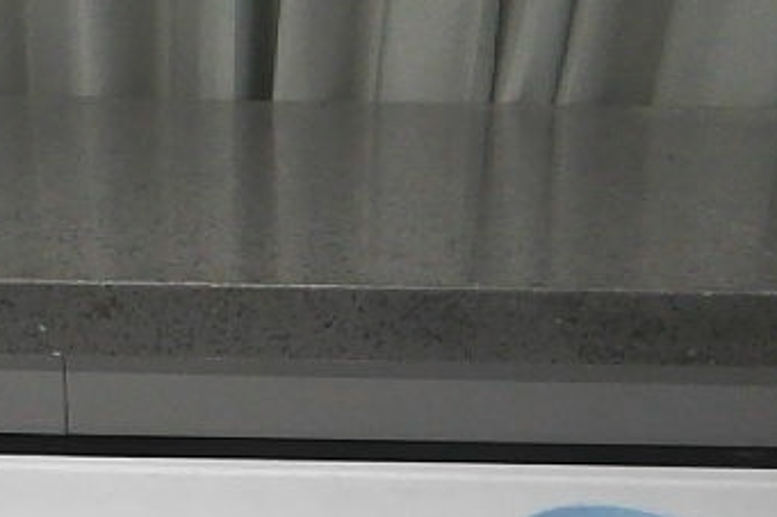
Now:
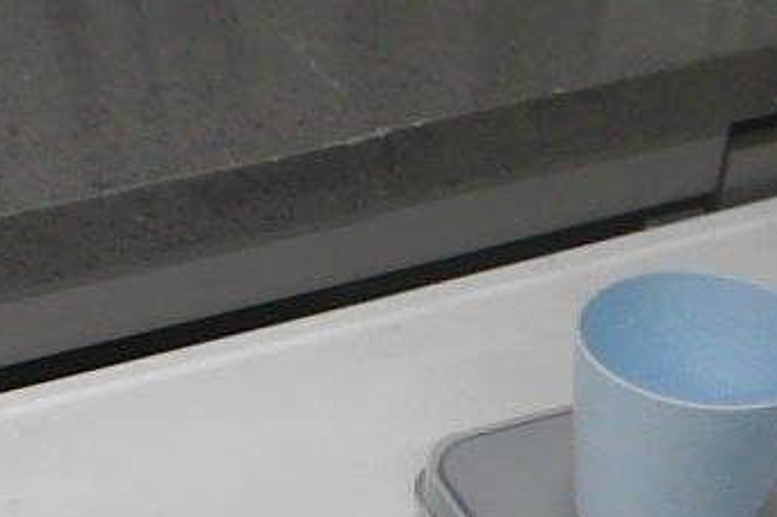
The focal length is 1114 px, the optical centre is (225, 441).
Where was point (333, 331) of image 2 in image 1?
[727, 482]
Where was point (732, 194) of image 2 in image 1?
out of view
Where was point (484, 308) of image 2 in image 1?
out of view
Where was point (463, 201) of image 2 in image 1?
out of view
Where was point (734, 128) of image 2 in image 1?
out of view
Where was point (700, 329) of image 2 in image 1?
out of view
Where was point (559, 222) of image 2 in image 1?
out of view
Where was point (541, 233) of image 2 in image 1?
out of view
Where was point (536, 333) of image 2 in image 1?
out of view
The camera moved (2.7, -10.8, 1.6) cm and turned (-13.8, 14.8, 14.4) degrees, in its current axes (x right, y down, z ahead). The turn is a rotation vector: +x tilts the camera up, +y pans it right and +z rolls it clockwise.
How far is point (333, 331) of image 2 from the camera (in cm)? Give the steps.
Match in image 1: (727, 482)
Lens distortion: small
Without the rotation = (727, 482) rotated by (13.8, -14.8, -14.4) degrees = (384, 132)
Disparity in y = 132 − 331 = -199 px
Pixels from centre = 132 − 441 = -309 px
Depth = (focal length × move down − pixels from centre × move ahead) / disparity = (1114 × (-10.8) − (-309) × 1.6) / (-199) = (-12031.2 − (-494.4)) / (-199) = -11536.8 / (-199) = 58.0 cm
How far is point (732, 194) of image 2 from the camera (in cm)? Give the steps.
Match in image 1: out of view, so can't triangulate
Depth by eye ≈ 65.5 cm
